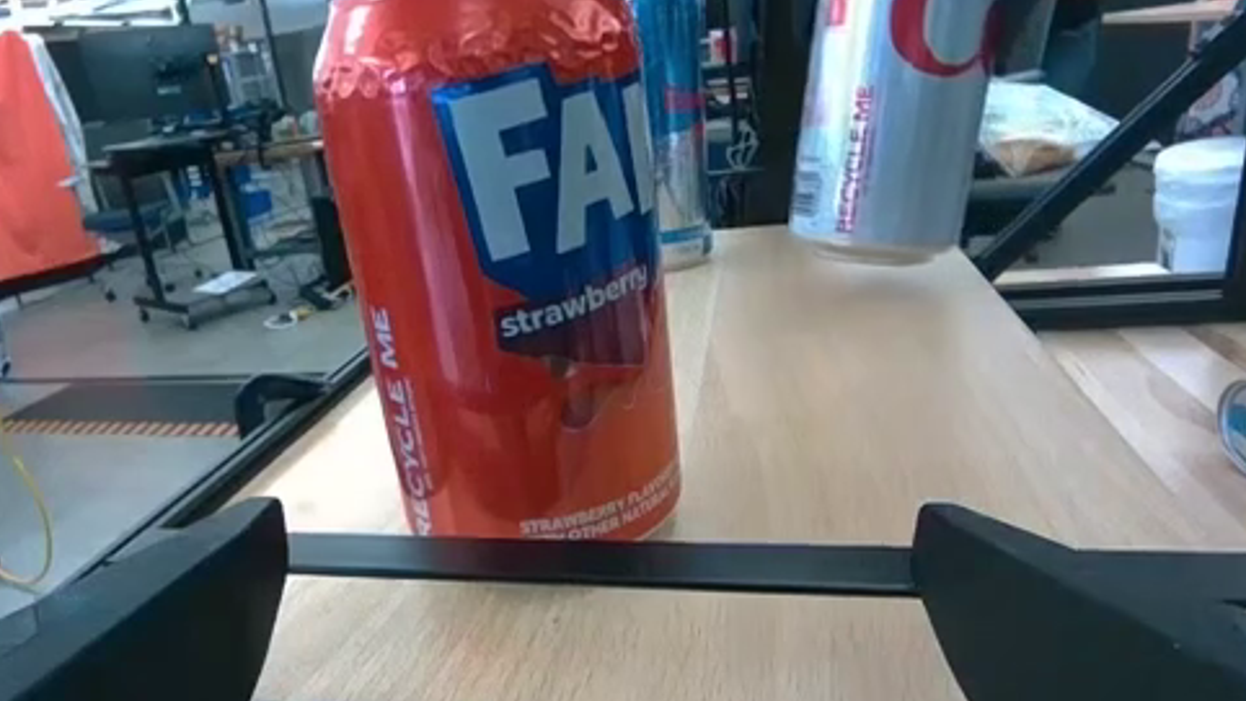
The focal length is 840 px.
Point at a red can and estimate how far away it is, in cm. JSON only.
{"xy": [482, 102], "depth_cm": 16.7}
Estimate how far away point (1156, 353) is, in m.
0.625
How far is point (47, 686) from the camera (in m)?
0.061
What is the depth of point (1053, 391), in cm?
21.9
